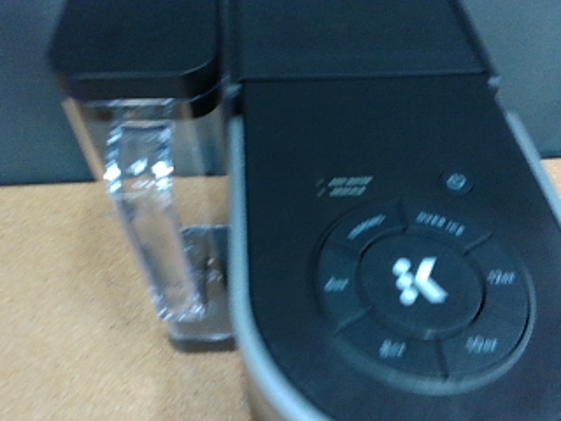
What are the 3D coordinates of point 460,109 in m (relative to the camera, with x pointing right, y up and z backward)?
(0.071, 0.042, -0.224)

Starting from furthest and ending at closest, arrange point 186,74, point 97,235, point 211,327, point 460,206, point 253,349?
1. point 97,235
2. point 211,327
3. point 186,74
4. point 460,206
5. point 253,349

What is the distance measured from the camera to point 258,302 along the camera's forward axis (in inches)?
6.55

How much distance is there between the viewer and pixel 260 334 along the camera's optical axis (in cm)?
16.0

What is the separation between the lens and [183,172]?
28.4cm

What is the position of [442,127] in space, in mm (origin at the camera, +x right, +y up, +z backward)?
(62, 33, -217)

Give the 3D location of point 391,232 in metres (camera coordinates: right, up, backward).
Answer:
(0.035, -0.008, -0.183)

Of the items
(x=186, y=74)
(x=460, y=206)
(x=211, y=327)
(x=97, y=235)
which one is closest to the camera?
(x=460, y=206)

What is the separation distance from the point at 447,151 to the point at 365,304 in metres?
0.077

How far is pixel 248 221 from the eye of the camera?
0.186 m

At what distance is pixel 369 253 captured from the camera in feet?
0.581

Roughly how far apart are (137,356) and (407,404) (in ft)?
1.213

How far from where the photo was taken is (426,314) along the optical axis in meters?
0.163

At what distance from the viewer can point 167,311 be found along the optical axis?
0.327 meters

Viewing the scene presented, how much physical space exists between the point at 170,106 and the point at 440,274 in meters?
0.146

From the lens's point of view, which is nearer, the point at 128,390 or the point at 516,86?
the point at 128,390

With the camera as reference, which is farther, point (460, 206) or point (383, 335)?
point (460, 206)

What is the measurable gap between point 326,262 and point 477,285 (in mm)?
48

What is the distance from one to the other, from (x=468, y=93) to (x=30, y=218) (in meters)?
0.482

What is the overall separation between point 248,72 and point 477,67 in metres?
0.103

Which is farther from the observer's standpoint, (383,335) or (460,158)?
(460,158)

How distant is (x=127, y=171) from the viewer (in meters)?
0.244

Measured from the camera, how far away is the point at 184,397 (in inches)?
17.69
